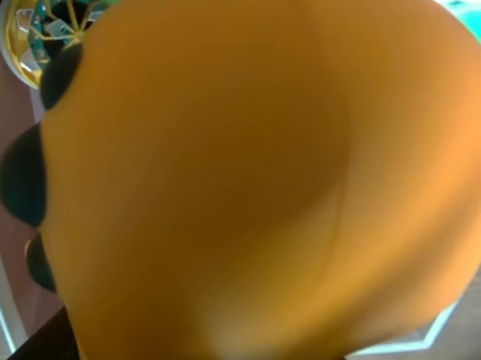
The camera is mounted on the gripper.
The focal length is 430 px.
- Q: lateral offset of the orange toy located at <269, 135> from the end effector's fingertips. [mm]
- 13 mm to the right.
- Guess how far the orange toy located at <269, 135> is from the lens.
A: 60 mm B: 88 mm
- A
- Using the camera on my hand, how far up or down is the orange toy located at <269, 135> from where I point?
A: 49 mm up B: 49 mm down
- A
